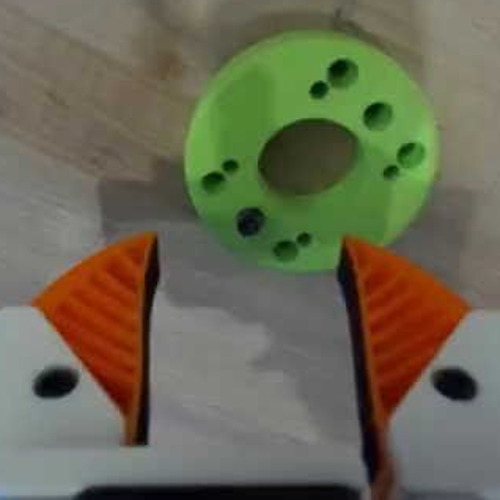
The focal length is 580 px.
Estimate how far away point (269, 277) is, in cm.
24.6
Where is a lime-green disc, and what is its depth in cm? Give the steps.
Pixel: (312, 74)
Opposite edges: (194, 201), (423, 97)
Apparent size = √((423 − 194)² + (201 − 97)²) = 252 px
Actual size ≈ 8.5 cm
Distance = focal length × actual size / apparent size = 580 × 8.5 / 252 = 19.6 cm
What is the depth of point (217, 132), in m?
0.192
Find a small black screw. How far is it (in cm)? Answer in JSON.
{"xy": [252, 219], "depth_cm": 21.4}
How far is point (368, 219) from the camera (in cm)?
21.0
